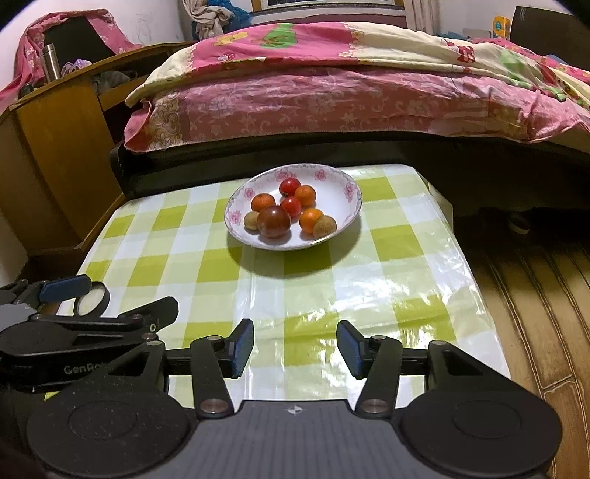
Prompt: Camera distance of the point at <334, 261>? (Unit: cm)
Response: 31.8 cm

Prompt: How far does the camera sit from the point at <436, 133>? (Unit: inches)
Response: 15.1 in

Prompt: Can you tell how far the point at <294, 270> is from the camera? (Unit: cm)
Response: 31.9 cm

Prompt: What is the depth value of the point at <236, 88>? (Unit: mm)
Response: 381 mm

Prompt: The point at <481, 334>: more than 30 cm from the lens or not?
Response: no

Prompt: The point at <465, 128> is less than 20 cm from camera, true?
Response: no

